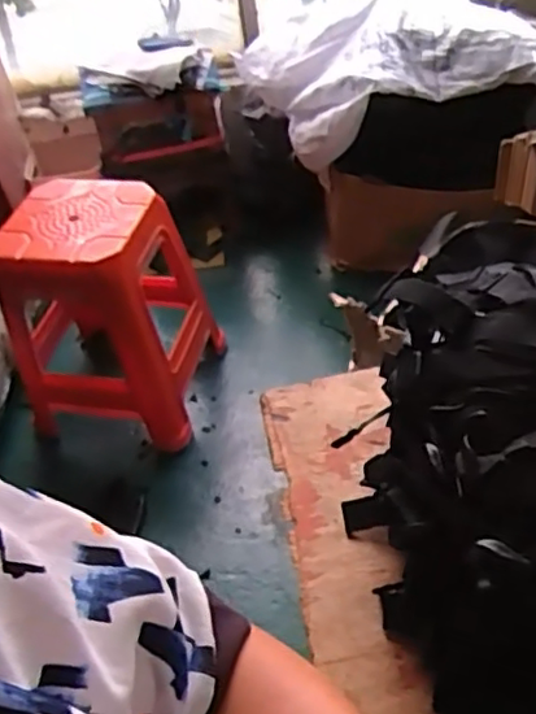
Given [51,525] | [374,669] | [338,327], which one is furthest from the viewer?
[338,327]

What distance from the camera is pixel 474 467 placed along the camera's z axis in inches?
17.47

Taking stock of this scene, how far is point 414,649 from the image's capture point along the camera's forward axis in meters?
0.50

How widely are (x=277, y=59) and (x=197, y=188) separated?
0.36 meters

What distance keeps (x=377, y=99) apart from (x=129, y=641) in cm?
136.3

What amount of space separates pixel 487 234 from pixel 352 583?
0.94 metres

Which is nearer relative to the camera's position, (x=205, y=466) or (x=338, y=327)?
(x=205, y=466)

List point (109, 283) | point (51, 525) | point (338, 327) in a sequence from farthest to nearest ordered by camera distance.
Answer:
point (338, 327) → point (109, 283) → point (51, 525)

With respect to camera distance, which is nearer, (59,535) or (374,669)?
(59,535)

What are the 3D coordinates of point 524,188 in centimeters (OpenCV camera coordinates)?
(48.2, -31.5, 135.3)

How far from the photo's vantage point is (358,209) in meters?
1.74

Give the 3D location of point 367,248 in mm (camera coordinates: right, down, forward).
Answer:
(246, -266, 1794)

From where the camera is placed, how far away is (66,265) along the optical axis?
4.276 ft

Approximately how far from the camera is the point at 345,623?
53.2 centimetres

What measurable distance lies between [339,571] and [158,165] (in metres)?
1.49

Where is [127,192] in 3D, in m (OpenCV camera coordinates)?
(-0.263, -0.308, 1.405)

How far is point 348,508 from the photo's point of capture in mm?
582

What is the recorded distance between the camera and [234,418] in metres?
1.56

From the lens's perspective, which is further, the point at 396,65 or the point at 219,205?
the point at 219,205

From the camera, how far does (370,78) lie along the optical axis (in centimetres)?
148.5

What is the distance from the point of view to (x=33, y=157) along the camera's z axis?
1.99 meters

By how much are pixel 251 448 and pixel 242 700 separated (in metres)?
1.15

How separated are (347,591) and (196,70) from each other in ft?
5.04
